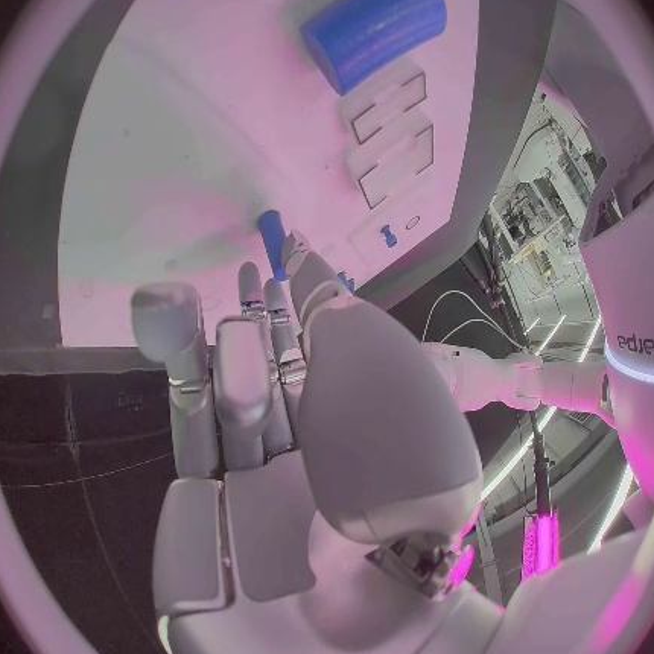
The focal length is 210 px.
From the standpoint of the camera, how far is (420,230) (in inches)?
11.40

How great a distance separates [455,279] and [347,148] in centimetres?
74.9

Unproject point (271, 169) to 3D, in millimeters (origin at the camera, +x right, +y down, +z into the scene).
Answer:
(-37, -83, 117)

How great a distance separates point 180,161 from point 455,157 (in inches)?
10.17

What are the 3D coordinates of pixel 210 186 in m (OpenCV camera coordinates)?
(-0.073, -0.070, 0.104)

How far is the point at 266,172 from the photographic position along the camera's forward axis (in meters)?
0.12

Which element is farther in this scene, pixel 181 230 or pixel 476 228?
pixel 476 228

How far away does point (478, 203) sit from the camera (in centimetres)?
31.1

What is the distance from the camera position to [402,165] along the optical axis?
136mm

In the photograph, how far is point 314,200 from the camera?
6.19 inches

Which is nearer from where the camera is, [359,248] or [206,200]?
[206,200]

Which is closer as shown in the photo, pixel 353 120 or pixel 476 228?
pixel 353 120

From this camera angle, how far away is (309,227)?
0.18 metres

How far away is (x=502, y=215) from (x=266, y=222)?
12.705 feet

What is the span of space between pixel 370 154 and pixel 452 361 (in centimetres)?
35.6

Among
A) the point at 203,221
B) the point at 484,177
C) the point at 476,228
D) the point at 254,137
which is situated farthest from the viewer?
the point at 476,228

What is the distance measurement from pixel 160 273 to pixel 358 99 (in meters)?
0.17

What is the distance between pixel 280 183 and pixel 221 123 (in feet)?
0.18

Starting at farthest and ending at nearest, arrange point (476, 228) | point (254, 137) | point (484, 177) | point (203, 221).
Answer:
1. point (476, 228)
2. point (484, 177)
3. point (203, 221)
4. point (254, 137)

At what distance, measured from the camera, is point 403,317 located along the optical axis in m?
0.76

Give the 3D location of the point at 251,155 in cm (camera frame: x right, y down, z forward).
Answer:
(-4.6, -8.3, 10.3)

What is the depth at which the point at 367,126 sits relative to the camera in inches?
4.13

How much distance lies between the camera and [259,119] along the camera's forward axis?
0.09m
